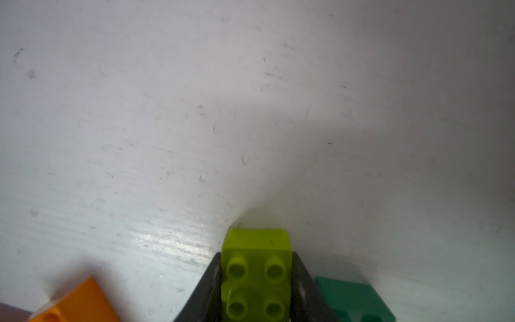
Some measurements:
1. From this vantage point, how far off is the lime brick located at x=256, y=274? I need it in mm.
About 79 mm.
